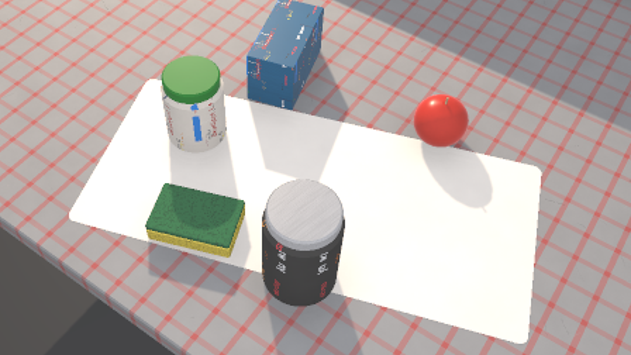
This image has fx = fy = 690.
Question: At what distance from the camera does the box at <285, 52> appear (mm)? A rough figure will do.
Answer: 828 millimetres

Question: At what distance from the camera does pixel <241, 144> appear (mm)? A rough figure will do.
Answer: 834 millimetres

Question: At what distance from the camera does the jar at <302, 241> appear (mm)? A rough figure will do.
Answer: 612 millimetres

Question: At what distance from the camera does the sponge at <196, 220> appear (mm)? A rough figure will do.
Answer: 733 millimetres

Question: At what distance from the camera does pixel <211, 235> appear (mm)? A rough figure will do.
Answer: 723 millimetres

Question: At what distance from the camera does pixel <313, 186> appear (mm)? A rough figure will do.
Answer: 649 millimetres

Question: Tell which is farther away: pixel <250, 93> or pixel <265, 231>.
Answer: Pixel <250, 93>

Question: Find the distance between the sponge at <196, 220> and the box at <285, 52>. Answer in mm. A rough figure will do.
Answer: 236 millimetres

